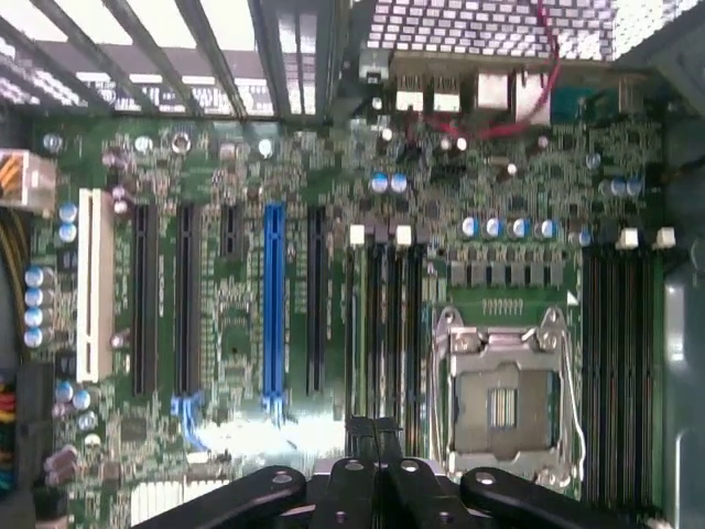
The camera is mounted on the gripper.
Q1. Camera-wise, the surface at (136, 245) or the surface at (31, 22), which is closer? Answer in JSON.
A1. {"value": "surface at (31, 22)"}

Q2. Answer this for the image: the surface at (45, 235) closer to the camera than the surface at (160, 55)? Answer in JSON.
A2. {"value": false}

Q3. how far away is the motherboard at pixel (243, 332) from the camera in this shot
[inches] Answer in JSON.
A3. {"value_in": 8.4}

Q4. What's the depth to the surface at (196, 450)? [inches] Answer in JSON.
A4. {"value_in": 8.3}

Q5. What distance is there between the surface at (196, 450) and the surface at (354, 498)? [inches] Answer in JSON.
A5. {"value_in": 6.0}

Q6. Between the surface at (310, 397) and the surface at (354, 498), which is at greater depth? Answer in JSON.
A6. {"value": "surface at (310, 397)"}

Q7. Please estimate how far the motherboard at pixel (243, 332) lies from the surface at (160, 55). [inches] Answer in JSON.
A7. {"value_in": 4.9}

Q8. How far is the surface at (310, 397) away from the surface at (45, 235)? [inches] Answer in JSON.
A8. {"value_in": 5.9}

